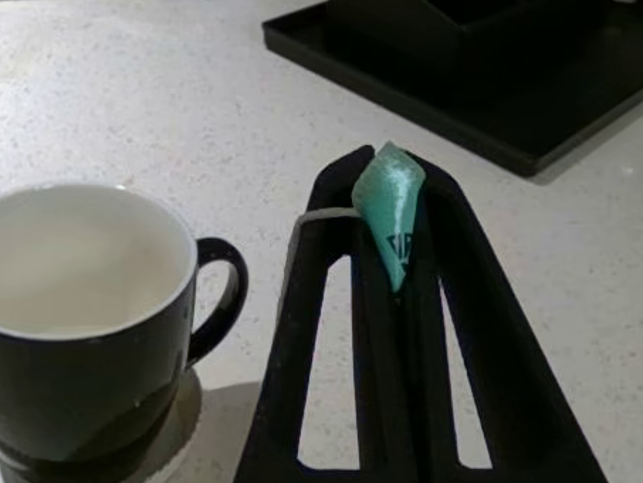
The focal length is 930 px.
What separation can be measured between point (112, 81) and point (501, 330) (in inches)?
22.30

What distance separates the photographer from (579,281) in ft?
1.70

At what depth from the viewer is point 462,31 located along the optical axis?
24.09 inches

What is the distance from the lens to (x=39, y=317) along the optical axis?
350 mm

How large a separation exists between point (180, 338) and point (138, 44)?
39.2 cm

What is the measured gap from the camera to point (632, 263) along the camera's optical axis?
539 millimetres

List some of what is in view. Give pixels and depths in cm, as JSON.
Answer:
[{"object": "teal tag", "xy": [391, 206], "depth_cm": 10.6}]

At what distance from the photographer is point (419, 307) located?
103mm

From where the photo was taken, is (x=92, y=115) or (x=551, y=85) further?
(x=551, y=85)

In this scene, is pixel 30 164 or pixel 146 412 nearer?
pixel 146 412

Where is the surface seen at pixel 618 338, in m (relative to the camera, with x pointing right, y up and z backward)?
(0.154, -0.050, -0.484)

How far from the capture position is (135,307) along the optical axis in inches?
14.37

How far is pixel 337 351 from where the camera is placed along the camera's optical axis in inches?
17.37

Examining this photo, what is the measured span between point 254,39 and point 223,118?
0.418 feet

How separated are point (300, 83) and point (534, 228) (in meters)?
0.21

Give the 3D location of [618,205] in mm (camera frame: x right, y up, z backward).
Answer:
(186, 23, -584)

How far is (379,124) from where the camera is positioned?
62.9cm

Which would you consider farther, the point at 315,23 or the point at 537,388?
the point at 315,23
